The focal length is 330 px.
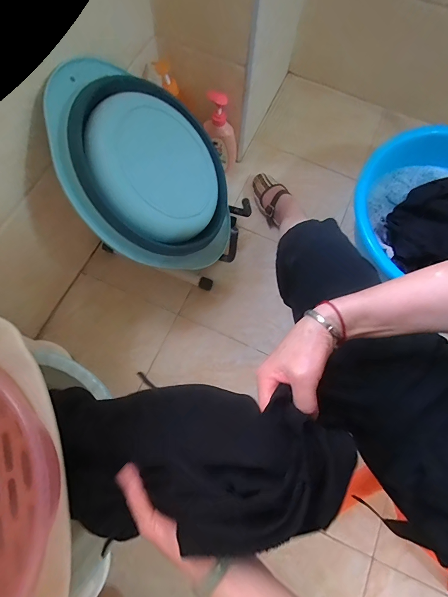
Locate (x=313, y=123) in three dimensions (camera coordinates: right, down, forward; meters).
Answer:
(0.276, -0.538, 1.013)

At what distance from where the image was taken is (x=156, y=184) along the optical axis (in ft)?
1.93

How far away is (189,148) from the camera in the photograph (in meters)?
0.66

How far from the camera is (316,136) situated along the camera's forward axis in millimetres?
1016

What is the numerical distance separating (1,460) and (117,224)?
0.39m

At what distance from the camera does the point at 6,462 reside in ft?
1.51

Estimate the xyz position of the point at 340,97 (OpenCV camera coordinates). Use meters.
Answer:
(0.371, -0.639, 1.042)

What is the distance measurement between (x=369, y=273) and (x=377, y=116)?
2.695ft

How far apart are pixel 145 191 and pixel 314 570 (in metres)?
0.83

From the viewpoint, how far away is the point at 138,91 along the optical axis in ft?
1.99

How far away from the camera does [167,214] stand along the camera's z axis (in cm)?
59.9

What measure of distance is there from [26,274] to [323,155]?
87.9 cm

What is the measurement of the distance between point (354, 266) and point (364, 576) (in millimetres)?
657

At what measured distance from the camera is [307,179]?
38.83 inches

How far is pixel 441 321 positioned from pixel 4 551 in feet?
1.91

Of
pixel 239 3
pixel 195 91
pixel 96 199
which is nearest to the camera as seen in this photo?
pixel 96 199

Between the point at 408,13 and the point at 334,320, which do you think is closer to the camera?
the point at 334,320

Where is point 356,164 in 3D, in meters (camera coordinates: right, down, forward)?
(0.400, -0.405, 0.994)

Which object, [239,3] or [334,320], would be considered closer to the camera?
[334,320]

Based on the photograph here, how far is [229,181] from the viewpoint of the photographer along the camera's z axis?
0.95 metres

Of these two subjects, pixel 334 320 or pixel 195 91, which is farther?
pixel 195 91

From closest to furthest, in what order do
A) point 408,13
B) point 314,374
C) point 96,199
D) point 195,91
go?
point 314,374 → point 96,199 → point 195,91 → point 408,13

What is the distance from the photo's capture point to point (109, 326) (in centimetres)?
81.6
